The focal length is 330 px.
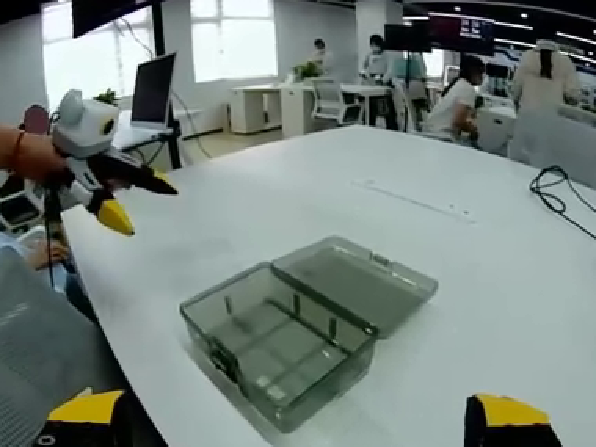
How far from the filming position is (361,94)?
3420mm

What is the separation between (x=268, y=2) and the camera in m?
5.053

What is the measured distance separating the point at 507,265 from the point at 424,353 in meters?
0.231

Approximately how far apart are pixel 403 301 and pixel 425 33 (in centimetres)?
370.1

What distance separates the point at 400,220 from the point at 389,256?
124 mm

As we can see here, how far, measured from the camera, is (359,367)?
26.4 centimetres

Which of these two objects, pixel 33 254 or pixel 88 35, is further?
pixel 88 35

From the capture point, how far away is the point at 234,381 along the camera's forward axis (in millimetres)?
258

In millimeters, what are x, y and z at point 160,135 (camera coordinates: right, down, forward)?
(-393, -259, 878)

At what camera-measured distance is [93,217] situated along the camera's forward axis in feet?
2.113

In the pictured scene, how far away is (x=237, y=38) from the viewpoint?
16.241 feet

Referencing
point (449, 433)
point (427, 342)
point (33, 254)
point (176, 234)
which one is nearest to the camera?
point (449, 433)

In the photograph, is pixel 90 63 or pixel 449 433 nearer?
pixel 449 433

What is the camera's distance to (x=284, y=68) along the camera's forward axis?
565.3 cm

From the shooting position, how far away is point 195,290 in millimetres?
403

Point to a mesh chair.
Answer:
(16, 355)

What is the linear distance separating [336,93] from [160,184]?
3.380 metres

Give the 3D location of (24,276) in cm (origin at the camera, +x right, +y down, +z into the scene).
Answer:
(-28.0, 4.7, 25.1)

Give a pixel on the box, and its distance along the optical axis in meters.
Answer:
(267, 336), 0.327 meters
